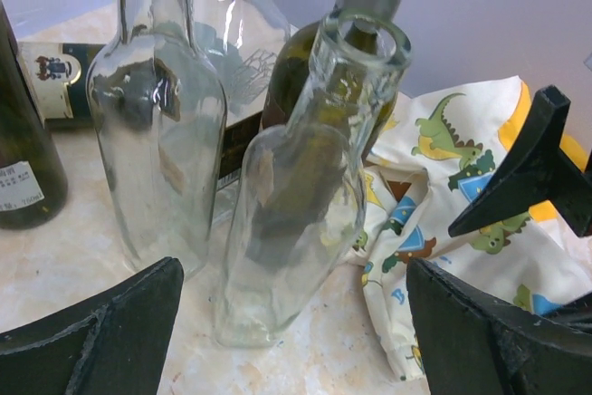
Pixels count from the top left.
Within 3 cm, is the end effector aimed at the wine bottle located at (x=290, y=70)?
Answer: yes
